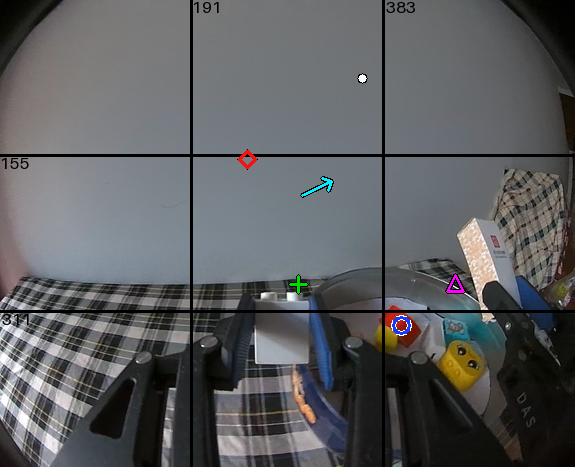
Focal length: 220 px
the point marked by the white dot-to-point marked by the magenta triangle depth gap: 4 inches
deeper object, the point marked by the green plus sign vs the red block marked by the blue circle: the point marked by the green plus sign
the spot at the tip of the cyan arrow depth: 13 inches
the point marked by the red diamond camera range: 12 inches
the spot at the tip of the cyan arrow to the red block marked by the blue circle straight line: 9 inches
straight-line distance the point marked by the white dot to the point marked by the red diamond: 9 inches
